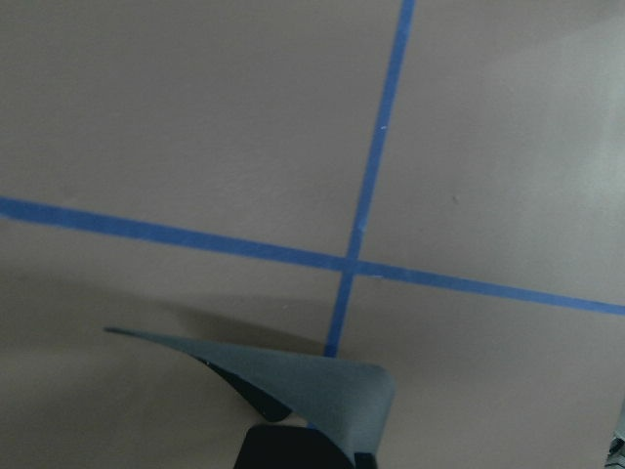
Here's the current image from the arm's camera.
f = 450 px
> Work out how far point (x=568, y=59) is from the camera's viewpoint. Use inches. Roughly is fine. Answer in JSON.
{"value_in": 15}
> Camera-wise, point (x=351, y=36) or point (x=566, y=236), which is closer? Answer in JSON.
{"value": "point (x=351, y=36)"}
> Looking at this photo, what's the depth of point (x=70, y=128) (inches)? Roughly is fine. Answer in JSON.
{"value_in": 9}
> Find the depth of point (x=462, y=147). Use inches. Roughly is fine. Answer in JSON.
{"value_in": 13}
> Can you tell how far point (x=223, y=245) is from the camera (inches)? Roughly is fine. Answer in JSON.
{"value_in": 10}
> From this vantage point, how far off is point (x=405, y=38) (inches)? Roughly is fine. Answer in JSON.
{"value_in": 12}
> What is the true 3D distance from point (x=566, y=236) to point (x=70, y=128) (inches)? Roughly is fine. Answer in JSON.
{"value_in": 16}
> Could you tell me how far apart point (x=462, y=147) and point (x=405, y=38) really are (inches)? Roughly is fine. Answer in JSON.
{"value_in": 4}
